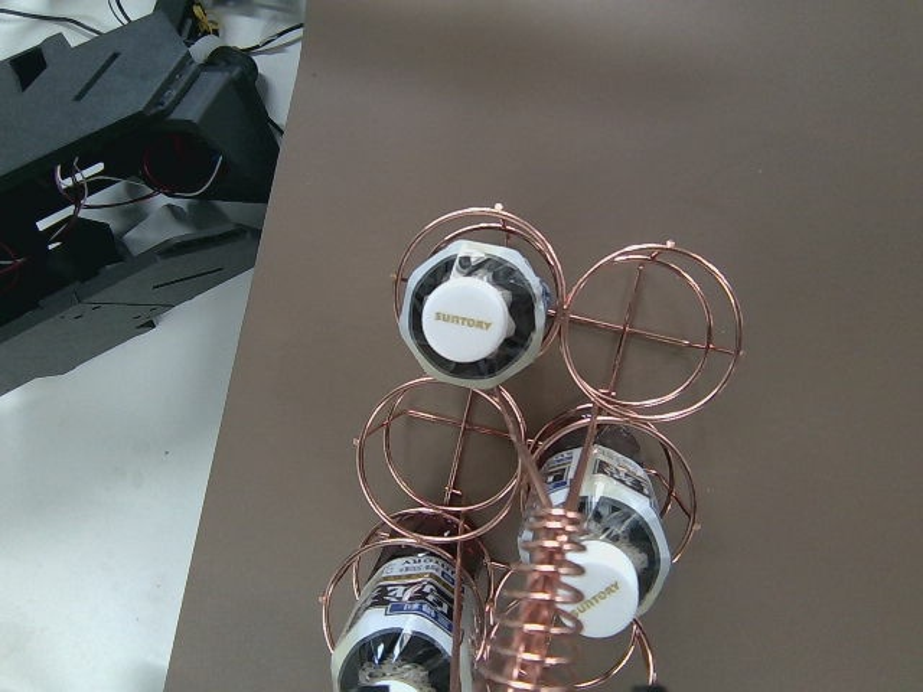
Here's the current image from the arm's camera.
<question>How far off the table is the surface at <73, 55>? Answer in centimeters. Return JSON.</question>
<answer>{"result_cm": 2.4}</answer>
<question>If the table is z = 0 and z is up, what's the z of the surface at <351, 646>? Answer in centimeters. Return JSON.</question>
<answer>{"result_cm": 16.9}</answer>
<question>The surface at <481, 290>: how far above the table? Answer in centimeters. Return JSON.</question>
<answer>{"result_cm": 21.5}</answer>
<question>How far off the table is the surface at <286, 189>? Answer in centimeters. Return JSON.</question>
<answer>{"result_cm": 0.0}</answer>
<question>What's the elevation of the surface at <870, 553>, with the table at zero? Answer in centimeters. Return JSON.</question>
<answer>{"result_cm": 0.0}</answer>
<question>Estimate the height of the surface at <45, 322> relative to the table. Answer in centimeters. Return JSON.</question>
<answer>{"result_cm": 4.2}</answer>
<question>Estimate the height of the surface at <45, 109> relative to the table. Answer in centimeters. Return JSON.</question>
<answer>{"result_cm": 4.9}</answer>
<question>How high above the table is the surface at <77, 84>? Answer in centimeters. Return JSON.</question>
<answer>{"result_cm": 3.9}</answer>
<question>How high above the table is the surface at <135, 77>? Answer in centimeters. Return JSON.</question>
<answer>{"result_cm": 3.8}</answer>
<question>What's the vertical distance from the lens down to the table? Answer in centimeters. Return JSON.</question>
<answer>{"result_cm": 45.6}</answer>
